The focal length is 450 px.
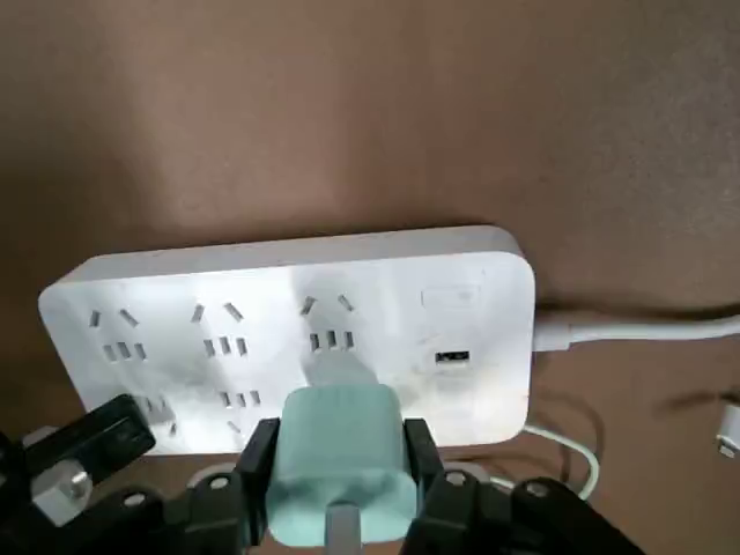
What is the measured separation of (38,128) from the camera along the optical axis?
16.2 cm

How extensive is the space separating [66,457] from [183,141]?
0.121 m

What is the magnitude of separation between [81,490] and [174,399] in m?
0.042

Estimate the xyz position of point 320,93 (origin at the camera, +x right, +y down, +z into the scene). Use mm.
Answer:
(-18, -65, 155)

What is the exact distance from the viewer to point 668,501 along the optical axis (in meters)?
0.236

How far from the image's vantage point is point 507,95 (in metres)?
0.153

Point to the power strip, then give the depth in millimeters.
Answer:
[464, 398], 175 millimeters

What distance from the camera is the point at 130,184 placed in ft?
0.559

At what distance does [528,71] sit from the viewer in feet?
0.491

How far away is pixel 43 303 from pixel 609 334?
0.216 meters

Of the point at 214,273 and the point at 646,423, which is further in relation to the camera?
the point at 646,423

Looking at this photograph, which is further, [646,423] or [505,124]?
[646,423]

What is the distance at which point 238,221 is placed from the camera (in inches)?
6.91

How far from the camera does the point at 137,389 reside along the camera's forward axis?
0.587 ft

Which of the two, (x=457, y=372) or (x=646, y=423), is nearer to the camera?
(x=457, y=372)

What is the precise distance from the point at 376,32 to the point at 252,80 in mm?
45

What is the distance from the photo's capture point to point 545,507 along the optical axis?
95 millimetres

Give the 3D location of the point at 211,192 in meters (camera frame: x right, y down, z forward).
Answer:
(-0.061, -0.033, 0.171)
